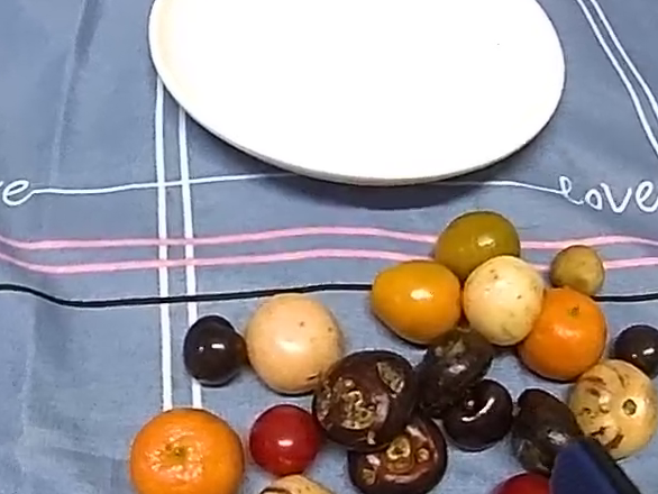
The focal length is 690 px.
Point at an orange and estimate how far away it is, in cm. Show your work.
Pixel: (184, 453)
Edge pixels: (129, 464), (244, 464)
Size in pixels = 244 - 129 = 115 px
Actual size ≈ 4.5 cm
Depth = focal length * actual size / size in pixels = 690 * 4.5 / 115 = 27.0 cm
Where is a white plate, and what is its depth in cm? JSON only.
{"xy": [334, 47], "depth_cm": 43.3}
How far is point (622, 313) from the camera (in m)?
0.329
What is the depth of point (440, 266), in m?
0.312
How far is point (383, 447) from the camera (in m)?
0.267
